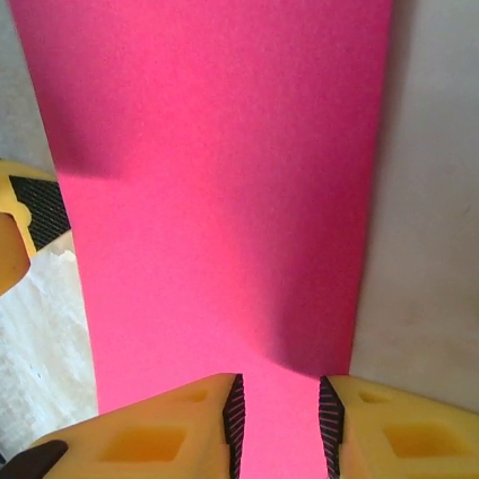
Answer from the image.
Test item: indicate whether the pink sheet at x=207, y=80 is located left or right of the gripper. left
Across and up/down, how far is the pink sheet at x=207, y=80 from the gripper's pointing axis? left: 0.6 in and up: 2.4 in
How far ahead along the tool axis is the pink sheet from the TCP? 0.7 in
